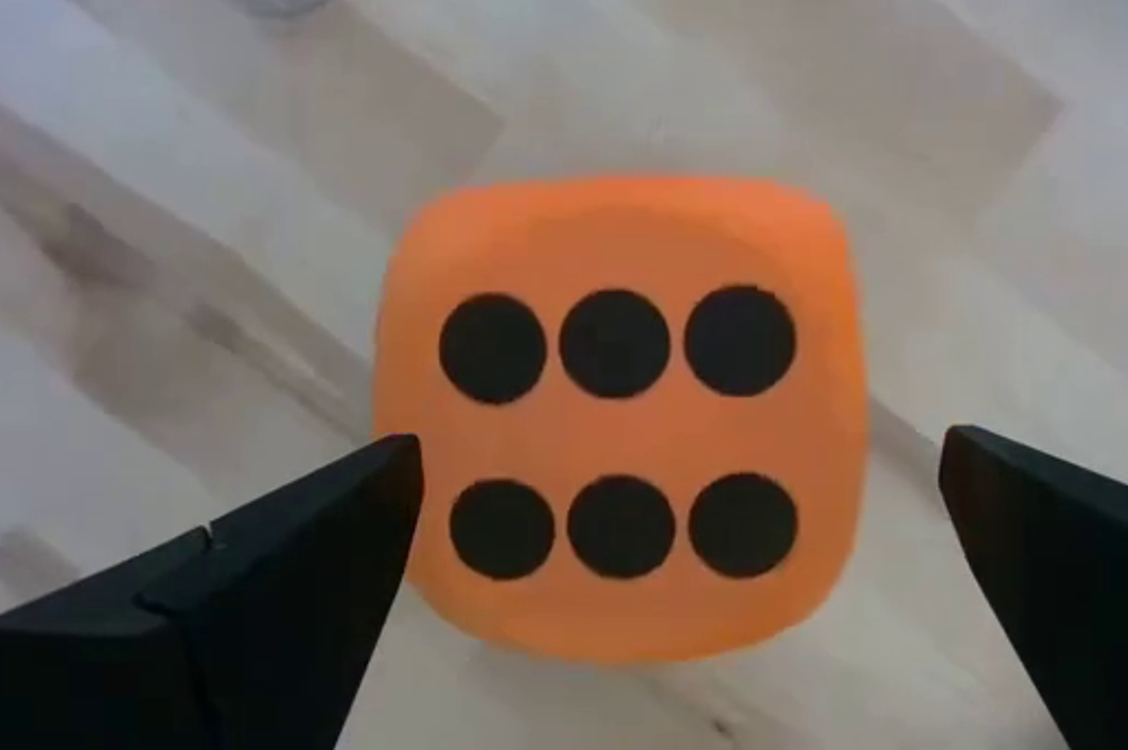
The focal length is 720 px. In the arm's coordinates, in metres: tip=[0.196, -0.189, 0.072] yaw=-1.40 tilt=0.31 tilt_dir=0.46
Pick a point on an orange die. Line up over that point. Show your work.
Orange die: pixel (621, 376)
Going straight down, the gripper lands at: (699, 469)
Error right in the picture ≈ -0.011 m
Error up in the picture ≈ 0.014 m
Picture right, in the arm's axes = (cos(yaw), sin(yaw)) = (cos(-1.40), sin(-1.40)) = (0.170, -0.985)
Picture up, in the arm's axes = (-sin(yaw), cos(yaw)) = (0.985, 0.170)
Move = error right × picture right + error up × picture up = -0.011 × (0.170, -0.985) + 0.014 × (0.985, 0.170) = (0.012, 0.013) m
New position = tip + move = (0.196, -0.189) + (0.012, 0.013) = (0.208, -0.176) m
Distance to move = √(0.012² + 0.013²) = 0.018 m
Already lined up (within 0.02 m)? 0.018 < 0.02, so yes
